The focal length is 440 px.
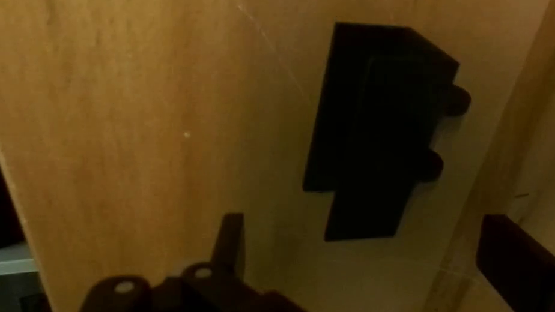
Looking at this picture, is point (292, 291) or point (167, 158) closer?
point (167, 158)

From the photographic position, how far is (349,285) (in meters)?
0.25

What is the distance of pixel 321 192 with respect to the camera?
200 mm

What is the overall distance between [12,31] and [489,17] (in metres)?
0.17

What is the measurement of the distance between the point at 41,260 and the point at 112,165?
2.31 inches

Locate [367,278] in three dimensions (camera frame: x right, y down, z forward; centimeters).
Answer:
(5.1, 7.0, 24.9)

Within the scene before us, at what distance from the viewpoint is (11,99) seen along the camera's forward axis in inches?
5.90

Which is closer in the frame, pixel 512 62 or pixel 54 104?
pixel 54 104

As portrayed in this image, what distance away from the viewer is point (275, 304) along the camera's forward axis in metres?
0.09

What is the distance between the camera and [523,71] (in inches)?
7.50

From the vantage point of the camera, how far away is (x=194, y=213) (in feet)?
0.64

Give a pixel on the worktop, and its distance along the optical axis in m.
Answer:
[134, 129], 0.166 m

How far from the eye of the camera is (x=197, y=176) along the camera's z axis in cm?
18.4

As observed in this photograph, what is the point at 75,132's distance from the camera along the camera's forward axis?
0.528 ft

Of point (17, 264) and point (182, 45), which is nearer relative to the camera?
point (182, 45)

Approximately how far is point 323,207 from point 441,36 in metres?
0.09

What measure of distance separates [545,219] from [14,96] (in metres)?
0.27

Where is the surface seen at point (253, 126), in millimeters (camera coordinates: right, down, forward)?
(-10, -12, 177)
